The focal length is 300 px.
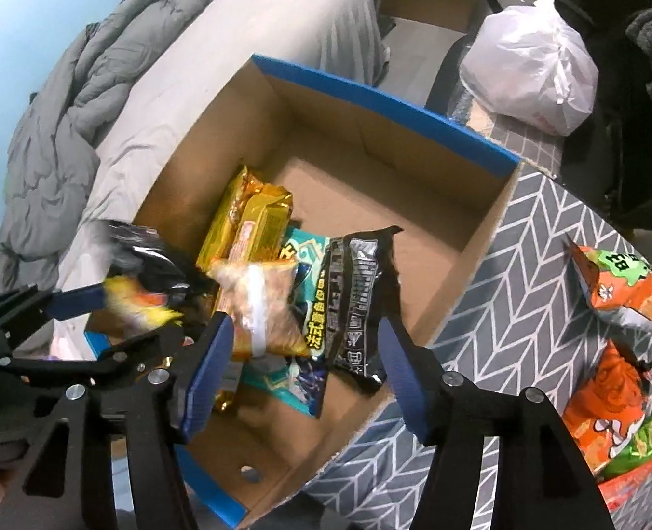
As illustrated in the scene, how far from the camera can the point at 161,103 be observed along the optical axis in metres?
0.762

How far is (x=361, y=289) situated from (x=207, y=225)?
0.185 metres

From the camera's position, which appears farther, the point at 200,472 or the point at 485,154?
the point at 200,472

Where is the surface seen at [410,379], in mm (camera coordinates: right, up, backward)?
(27, -36, -86)

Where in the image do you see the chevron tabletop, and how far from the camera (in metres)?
(524, 271), 0.222 metres

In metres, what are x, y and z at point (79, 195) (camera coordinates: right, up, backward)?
(-0.891, 0.241, -0.789)

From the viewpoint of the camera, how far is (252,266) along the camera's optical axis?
219 mm

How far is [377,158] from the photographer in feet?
0.874

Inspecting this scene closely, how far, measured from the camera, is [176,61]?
78.7 centimetres

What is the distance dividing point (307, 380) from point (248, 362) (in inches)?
2.50

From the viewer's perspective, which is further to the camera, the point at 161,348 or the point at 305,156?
the point at 305,156

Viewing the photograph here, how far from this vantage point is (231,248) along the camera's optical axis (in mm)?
261

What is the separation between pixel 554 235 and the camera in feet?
0.712

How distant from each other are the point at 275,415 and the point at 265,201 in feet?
0.670

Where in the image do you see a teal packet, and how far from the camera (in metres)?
[303, 382], 0.242 metres

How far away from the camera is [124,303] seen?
0.522 feet

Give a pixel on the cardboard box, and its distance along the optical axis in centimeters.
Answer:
(414, 109), 15.7 centimeters

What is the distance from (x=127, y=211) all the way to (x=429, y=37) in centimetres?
143.9

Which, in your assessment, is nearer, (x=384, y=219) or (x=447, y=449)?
(x=447, y=449)

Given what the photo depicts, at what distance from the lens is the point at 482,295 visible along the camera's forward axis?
231 mm
